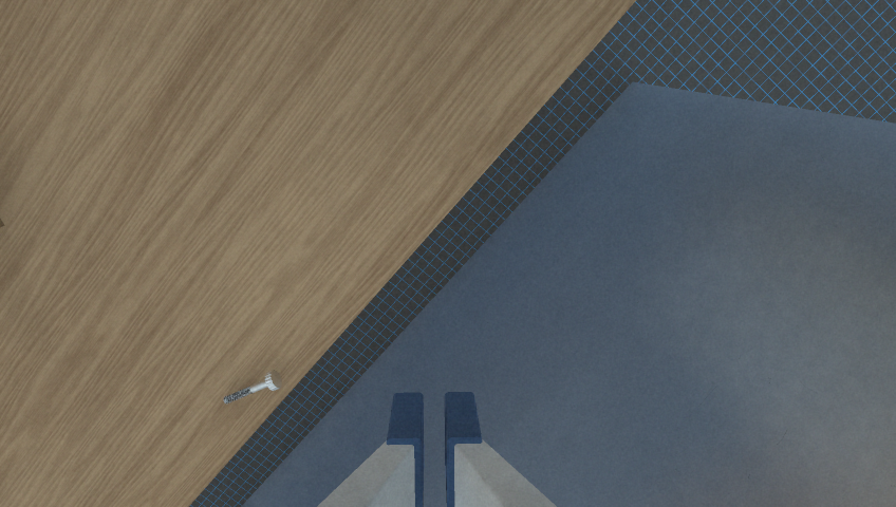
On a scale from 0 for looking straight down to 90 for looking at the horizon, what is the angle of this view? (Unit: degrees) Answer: 18°
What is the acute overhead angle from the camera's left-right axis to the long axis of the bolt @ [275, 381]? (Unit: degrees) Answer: 25°
